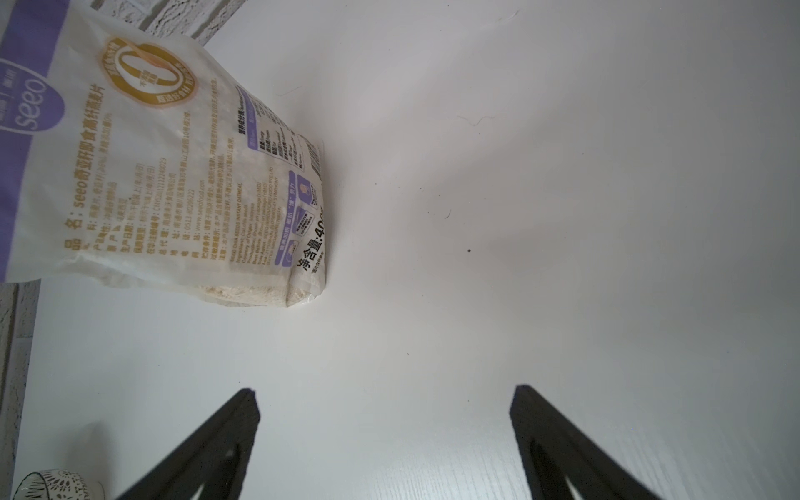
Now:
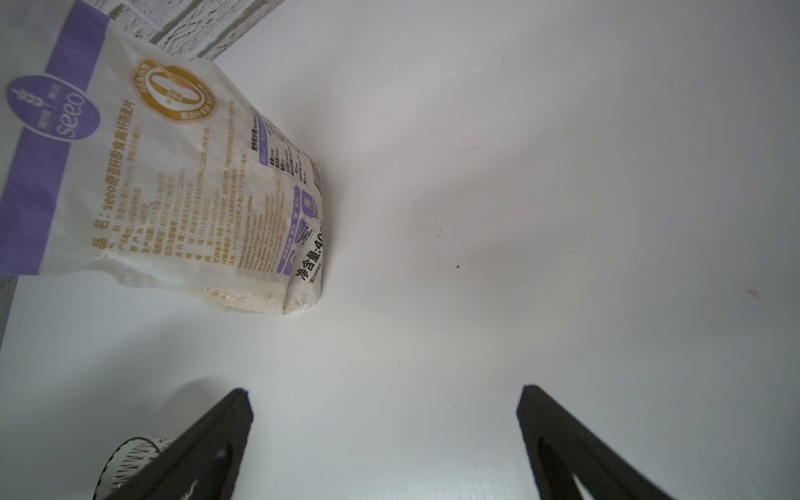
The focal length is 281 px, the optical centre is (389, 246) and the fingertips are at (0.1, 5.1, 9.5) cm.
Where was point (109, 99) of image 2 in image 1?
[74, 84]
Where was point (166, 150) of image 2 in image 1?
[142, 138]
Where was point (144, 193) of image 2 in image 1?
[120, 187]
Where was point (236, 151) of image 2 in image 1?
[222, 136]
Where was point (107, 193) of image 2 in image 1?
[77, 188]
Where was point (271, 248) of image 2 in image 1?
[266, 239]
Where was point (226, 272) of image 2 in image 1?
[218, 268]
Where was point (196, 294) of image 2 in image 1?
[191, 291]
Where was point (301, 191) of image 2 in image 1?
[297, 176]
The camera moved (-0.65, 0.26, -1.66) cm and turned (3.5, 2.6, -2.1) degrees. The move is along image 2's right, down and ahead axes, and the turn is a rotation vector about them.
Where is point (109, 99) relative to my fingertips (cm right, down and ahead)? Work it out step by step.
Same point in image 1: (74, 84)
Lens distortion: small
Without the rotation = (74, 84) rotated by (-3.5, -2.6, 2.1) degrees = (62, 87)
Shift in x = 62 − 109 = -47 px
Pixels from centre = 62 − 389 = -327 px
Depth = (focal length × move right − pixels from centre × move ahead) / shift = (281 × (-0.65) − (-327) × (-1.66)) / (-47) = (-182.65 − 542.82) / (-47) = -725.47 / (-47) = 15.4 cm
Right of the camera ≈ -15.4 cm
Down from the camera ≈ -7.5 cm
From the fingertips = (right, down, depth) − fingertips = (-15.4, -7.5, 15.4) − (0.1, 5.1, 9.5) = (-15.5, -12.6, 5.9) cm
Between the fingers? no
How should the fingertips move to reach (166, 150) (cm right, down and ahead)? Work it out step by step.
Same point in image 1: (142, 138)
Lens distortion: small
Without the rotation = (142, 138) rotated by (-3.5, -2.6, 2.1) degrees = (128, 144)
Shift in x = 128 − 166 = -38 px
Pixels from centre = 128 − 389 = -261 px
Depth = (focal length × move right − pixels from centre × move ahead) / shift = (281 × (-0.65) − (-261) × (-1.66)) / (-38) = (-182.65 − 433.26) / (-38) = -615.91 / (-38) = 16.2 cm
Right of the camera ≈ -12.9 cm
Down from the camera ≈ -5.2 cm
From the fingertips = (right, down, depth) − fingertips = (-12.9, -5.2, 16.2) − (0.1, 5.1, 9.5) = (-13.0, -10.3, 6.7) cm
Between the fingers? no
